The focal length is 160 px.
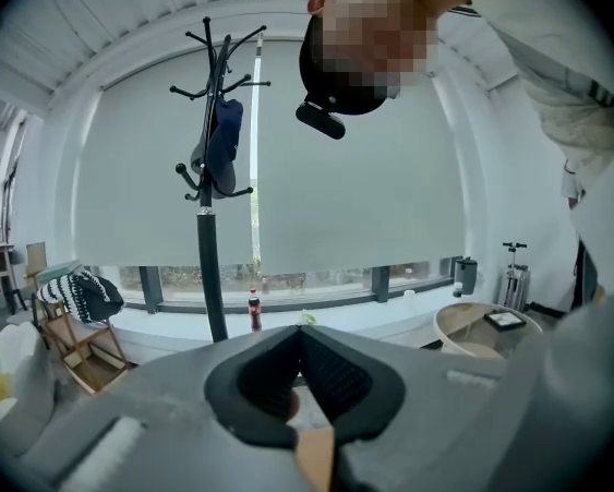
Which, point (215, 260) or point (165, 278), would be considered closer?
point (215, 260)

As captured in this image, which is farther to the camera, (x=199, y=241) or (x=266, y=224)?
(x=266, y=224)

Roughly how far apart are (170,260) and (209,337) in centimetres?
52.3

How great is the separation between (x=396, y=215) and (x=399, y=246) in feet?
0.67

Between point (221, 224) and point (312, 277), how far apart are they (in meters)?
0.69

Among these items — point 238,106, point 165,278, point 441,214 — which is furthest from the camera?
point 441,214

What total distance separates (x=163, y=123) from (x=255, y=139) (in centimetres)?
70.8

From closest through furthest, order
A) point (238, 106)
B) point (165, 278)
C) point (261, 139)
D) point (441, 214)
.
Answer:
1. point (238, 106)
2. point (261, 139)
3. point (165, 278)
4. point (441, 214)

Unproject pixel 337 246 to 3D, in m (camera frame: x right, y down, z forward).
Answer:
(0.181, 0.001, 0.969)

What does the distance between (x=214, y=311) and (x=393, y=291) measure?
1207 millimetres

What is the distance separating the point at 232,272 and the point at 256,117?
102.5 centimetres

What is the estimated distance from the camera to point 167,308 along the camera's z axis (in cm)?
88.8

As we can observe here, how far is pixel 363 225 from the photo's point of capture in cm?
98.5

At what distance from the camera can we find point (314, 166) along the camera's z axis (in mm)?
905

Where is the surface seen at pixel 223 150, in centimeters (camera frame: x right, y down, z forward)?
(-20.4, -23.9, 33.8)

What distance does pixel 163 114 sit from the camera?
69.6 centimetres

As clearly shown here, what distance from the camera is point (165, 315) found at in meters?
0.84

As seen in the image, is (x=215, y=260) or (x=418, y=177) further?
(x=418, y=177)

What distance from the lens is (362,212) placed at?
97.6 cm

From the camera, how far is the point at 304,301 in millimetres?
1085

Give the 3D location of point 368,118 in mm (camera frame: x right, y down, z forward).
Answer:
(437, -870, 931)

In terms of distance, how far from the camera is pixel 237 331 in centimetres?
80.5

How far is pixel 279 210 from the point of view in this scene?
2.940 ft
